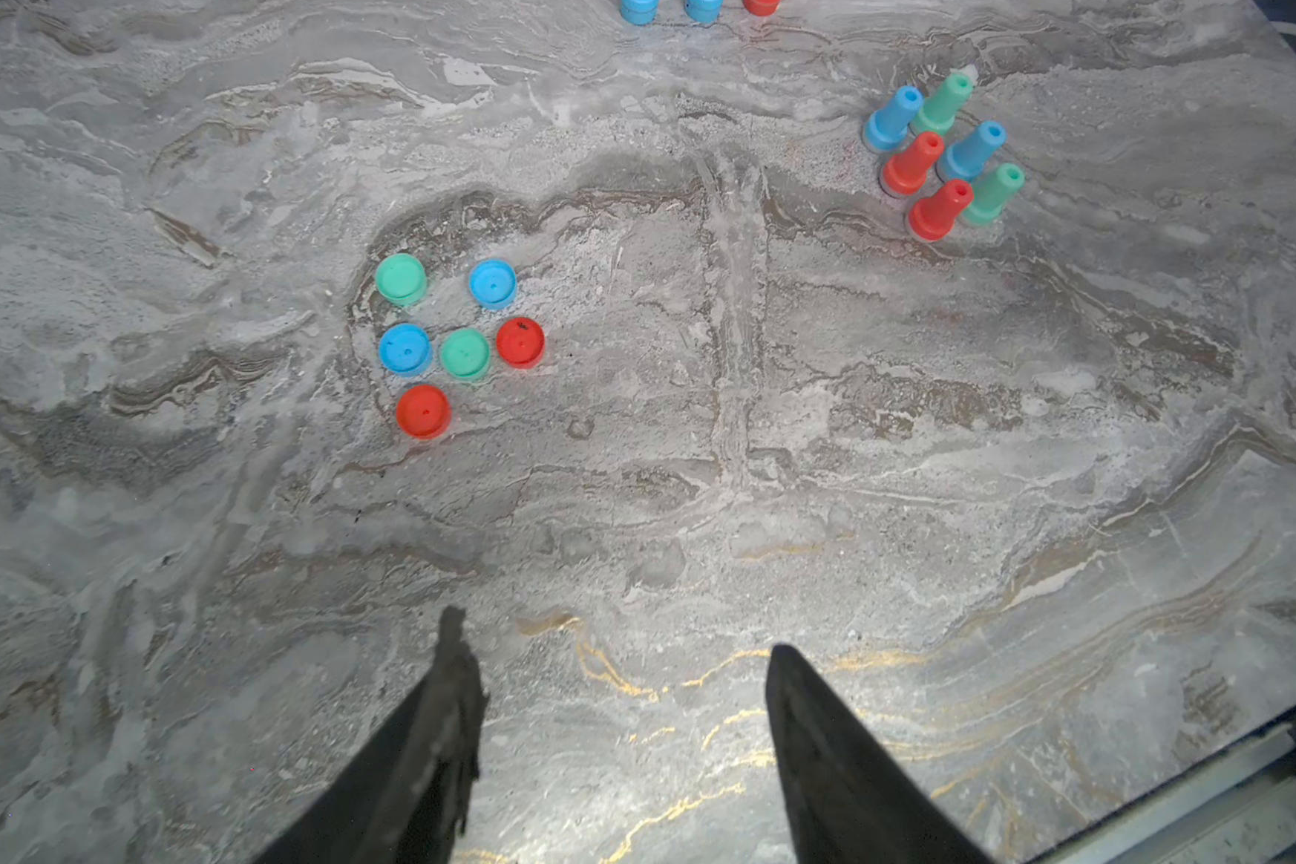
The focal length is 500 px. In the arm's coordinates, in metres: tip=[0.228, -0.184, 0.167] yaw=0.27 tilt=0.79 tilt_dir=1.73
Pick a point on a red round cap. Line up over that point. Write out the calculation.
Red round cap: pixel (423, 407)
Where the gripper would land: (588, 610)
Offset right in the image ≈ -0.087 m
Offset up in the image ≈ 0.091 m
Image right, in the arm's axes = (cos(yaw), sin(yaw)) = (cos(0.27), sin(0.27)) = (0.964, 0.267)
Image up, in the arm's axes = (-sin(yaw), cos(yaw)) = (-0.267, 0.964)
Move = offset right · image right + offset up · image up = -0.087 · (0.964, 0.267) + 0.091 · (-0.267, 0.964) = (-0.108, 0.064) m
New position = tip + move = (0.228, -0.184) + (-0.108, 0.064) = (0.120, -0.120) m
Distance to move = √((-0.108)² + 0.064²) = 0.126 m
Already lined up (within 0.02 m)? 0.126 ≥ 0.02, so no
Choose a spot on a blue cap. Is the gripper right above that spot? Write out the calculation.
Blue cap: pixel (404, 349)
Where the gripper would land: (588, 610)
Offset right in the image ≈ -0.100 m
Offset up in the image ≈ 0.122 m
Image right, in the arm's axes = (cos(yaw), sin(yaw)) = (cos(0.27), sin(0.27)) = (0.964, 0.267)
Image up, in the arm's axes = (-sin(yaw), cos(yaw)) = (-0.267, 0.964)
Move = offset right · image right + offset up · image up = -0.100 · (0.964, 0.267) + 0.122 · (-0.267, 0.964) = (-0.129, 0.091) m
New position = tip + move = (0.228, -0.184) + (-0.129, 0.091) = (0.099, -0.093) m
Distance to move = √((-0.129)² + 0.091²) = 0.158 m
Lined up (within 0.02 m)? 0.158 ≥ 0.02, so no
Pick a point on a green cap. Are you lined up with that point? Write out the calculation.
Green cap: pixel (398, 272)
Where the gripper would land: (588, 610)
Offset right in the image ≈ -0.109 m
Offset up in the image ≈ 0.165 m
Image right, in the arm's axes = (cos(yaw), sin(yaw)) = (cos(0.27), sin(0.27)) = (0.964, 0.267)
Image up, in the arm's axes = (-sin(yaw), cos(yaw)) = (-0.267, 0.964)
Move = offset right · image right + offset up · image up = -0.109 · (0.964, 0.267) + 0.165 · (-0.267, 0.964) = (-0.149, 0.130) m
New position = tip + move = (0.228, -0.184) + (-0.149, 0.130) = (0.079, -0.054) m
Distance to move = √((-0.149)² + 0.130²) = 0.198 m
Lined up (within 0.02 m)? 0.198 ≥ 0.02, so no
